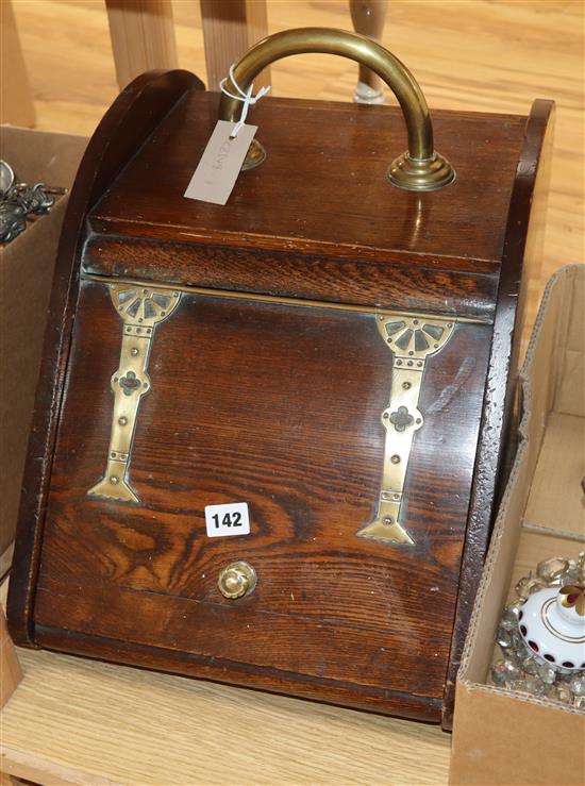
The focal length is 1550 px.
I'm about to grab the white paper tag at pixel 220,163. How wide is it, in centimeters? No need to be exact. Roughly 3 centimetres.
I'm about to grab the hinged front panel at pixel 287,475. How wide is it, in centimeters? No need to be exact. Roughly 30 centimetres.
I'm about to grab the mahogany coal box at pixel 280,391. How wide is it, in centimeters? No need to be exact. Roughly 35 centimetres.
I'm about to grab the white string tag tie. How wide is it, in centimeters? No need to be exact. Roughly 3 centimetres.
